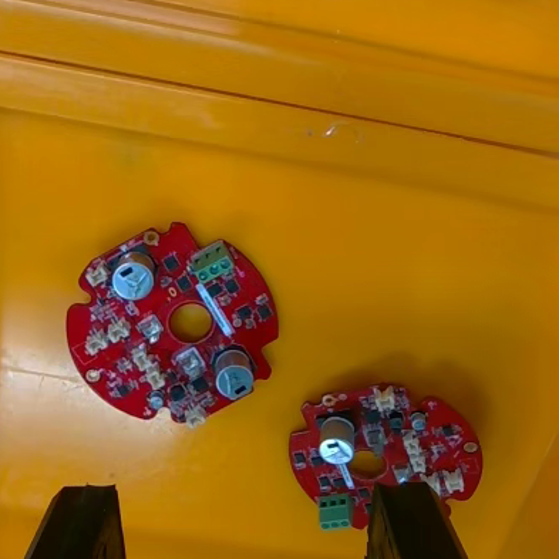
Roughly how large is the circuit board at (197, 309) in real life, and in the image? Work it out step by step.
True size ≈ 9.2 cm
Endpoints: (84, 380), (258, 272)
Size in pixels = √((258 - 84)² + (380 - 272)²) = 205 px
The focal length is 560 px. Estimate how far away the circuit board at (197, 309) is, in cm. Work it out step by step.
Depth = focal length × true size / size in pixels = 560 × 9.2 / 205 = 25.1 cm
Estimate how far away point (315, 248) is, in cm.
24.2
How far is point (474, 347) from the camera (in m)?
0.26
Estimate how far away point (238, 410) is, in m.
0.27
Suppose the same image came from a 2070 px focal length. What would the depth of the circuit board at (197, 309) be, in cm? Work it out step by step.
Depth = focal length × true size / size in pixels = 2070 × 9.2 / 205 = 92.9 cm
